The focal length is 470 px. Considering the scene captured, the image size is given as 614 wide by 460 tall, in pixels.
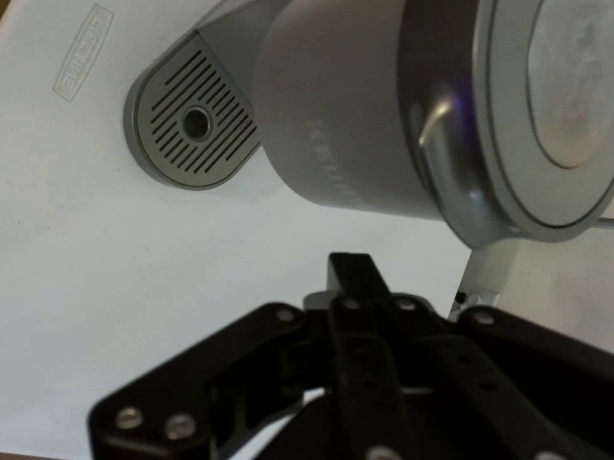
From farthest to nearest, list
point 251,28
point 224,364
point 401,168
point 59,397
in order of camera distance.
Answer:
1. point 59,397
2. point 251,28
3. point 401,168
4. point 224,364

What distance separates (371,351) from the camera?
10.0cm

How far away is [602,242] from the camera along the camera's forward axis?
1006mm

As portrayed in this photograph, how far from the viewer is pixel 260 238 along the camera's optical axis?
47.3 cm

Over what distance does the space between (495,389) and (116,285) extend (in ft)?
1.155

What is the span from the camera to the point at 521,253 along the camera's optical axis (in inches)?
43.36

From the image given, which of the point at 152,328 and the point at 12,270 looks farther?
the point at 152,328

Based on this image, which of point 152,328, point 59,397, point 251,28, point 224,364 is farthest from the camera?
point 152,328

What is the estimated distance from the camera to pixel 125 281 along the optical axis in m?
0.388

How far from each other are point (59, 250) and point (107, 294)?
5.4 centimetres

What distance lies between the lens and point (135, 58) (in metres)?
0.369

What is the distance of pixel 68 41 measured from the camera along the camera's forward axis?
336mm

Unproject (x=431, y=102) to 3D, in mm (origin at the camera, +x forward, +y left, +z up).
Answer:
(134, -34, 35)

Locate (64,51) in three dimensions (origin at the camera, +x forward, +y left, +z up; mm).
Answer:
(335, 179, 133)

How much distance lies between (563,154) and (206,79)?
1.002ft

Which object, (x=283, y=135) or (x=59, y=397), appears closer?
(x=283, y=135)

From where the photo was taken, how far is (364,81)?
0.155 metres

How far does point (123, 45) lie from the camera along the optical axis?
362 millimetres

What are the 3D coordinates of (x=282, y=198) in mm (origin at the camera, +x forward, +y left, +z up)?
(485, 26, 33)

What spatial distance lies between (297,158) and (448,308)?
558mm

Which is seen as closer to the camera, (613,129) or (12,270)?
(613,129)

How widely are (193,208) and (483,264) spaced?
900mm

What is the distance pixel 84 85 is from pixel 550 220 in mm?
331
